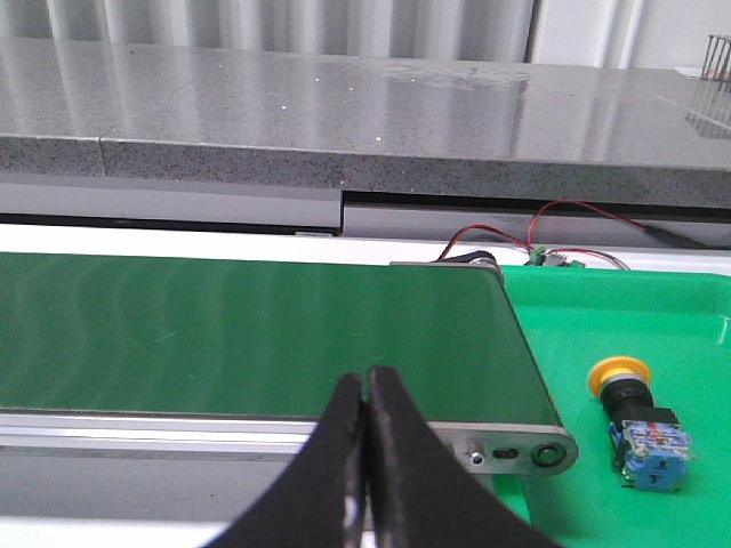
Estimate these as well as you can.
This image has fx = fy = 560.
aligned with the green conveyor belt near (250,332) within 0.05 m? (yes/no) No.
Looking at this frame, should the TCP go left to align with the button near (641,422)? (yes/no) No.
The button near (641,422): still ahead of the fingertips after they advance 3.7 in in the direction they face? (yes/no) Yes.
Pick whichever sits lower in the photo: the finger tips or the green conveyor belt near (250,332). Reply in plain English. In the photo, the finger tips appear lower than the green conveyor belt near (250,332).
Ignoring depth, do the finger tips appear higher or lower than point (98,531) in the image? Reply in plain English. In the image, the finger tips appear higher than point (98,531).
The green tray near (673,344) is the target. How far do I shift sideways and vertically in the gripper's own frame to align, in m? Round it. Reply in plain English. To line the gripper up with the green tray near (673,344) in its own frame, it should move 0.23 m to the right and 0.14 m down.
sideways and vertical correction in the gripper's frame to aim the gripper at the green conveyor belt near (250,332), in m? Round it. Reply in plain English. The in-plane displacement from the gripper axis to the green conveyor belt near (250,332) amounts to 0.07 m to the left and 0.08 m down.
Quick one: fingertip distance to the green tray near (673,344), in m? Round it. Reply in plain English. The distance from the fingertips to the green tray near (673,344) is 0.39 m.
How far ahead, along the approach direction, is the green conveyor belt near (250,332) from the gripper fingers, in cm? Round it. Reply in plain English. The forward offset of the green conveyor belt near (250,332) from the gripper's fingertips along the approach axis is 18 cm.
